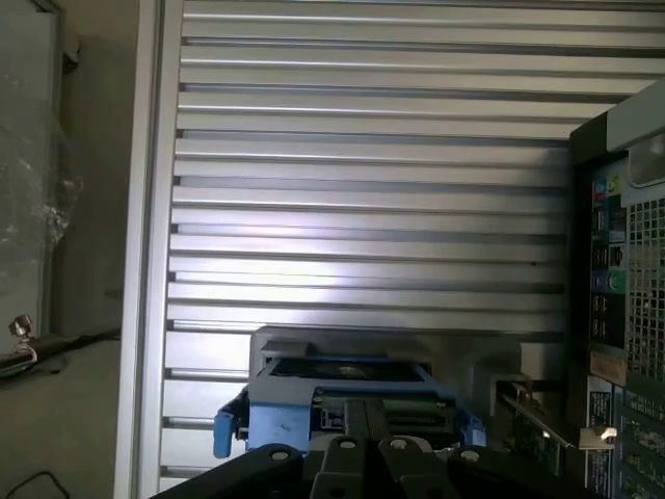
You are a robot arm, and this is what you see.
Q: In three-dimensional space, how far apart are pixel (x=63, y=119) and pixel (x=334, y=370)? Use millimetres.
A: 1329 millimetres
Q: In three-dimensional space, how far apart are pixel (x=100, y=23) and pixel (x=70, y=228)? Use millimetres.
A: 625 millimetres
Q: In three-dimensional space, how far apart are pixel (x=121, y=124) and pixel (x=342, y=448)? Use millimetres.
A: 1329 millimetres
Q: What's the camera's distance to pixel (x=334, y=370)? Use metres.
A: I'd say 0.264 metres.
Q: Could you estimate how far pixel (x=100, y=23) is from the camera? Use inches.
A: Somewhere near 48.0 inches.
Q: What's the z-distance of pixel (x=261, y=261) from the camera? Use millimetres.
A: Approximately 336 millimetres.
